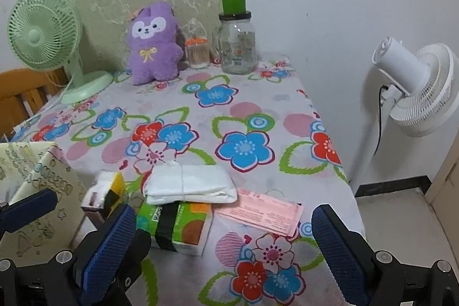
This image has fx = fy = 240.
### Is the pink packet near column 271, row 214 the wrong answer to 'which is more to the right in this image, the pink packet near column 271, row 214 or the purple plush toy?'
no

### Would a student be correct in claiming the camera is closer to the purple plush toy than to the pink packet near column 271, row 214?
no

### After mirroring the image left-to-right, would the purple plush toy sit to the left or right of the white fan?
right

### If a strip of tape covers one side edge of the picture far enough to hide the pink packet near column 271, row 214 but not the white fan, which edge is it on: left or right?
left

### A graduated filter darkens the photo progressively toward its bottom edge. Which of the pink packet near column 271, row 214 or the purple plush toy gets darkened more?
the pink packet

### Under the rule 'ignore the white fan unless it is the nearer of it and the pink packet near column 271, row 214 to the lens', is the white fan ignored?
yes

